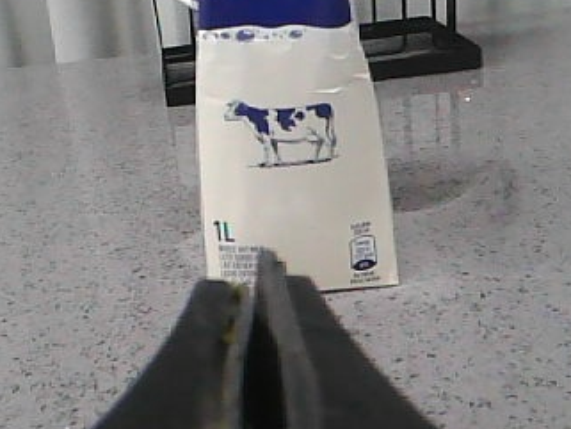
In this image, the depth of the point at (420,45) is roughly 69.6cm.
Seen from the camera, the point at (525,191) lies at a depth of 42.3cm.
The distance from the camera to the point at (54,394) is 30.2cm.
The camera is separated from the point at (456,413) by 27.7cm.
